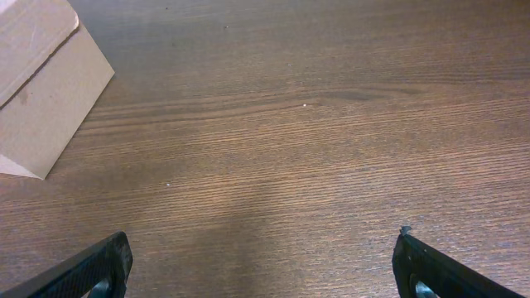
Is the box at (46,107) beyond where the jaws end up after a 0.3 m advance along their pointing direction? Answer yes or no. -> No.
How should I move — left/right, up/down — so the gripper aims at the box at (46,107)? -> Left by 0.181 m / up by 0.010 m.
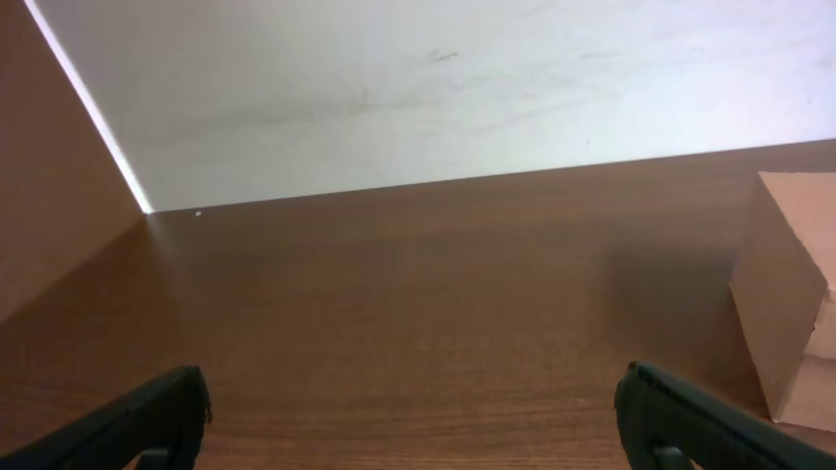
Is the box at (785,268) beyond where the jaws end up after a 0.094 m advance along their pointing direction? Answer yes or no. -> Yes.
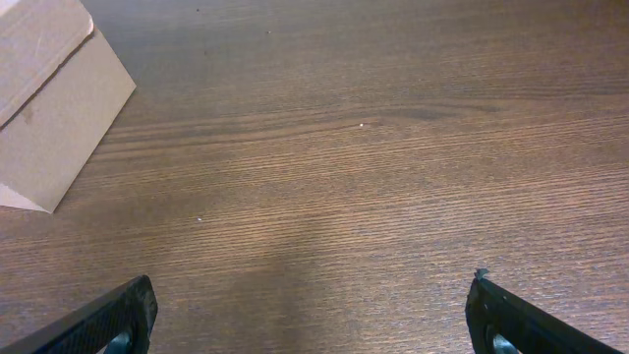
Is the box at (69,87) beyond where the jaws end up after a 0.2 m advance along their pointing direction? Answer yes or no. -> No.
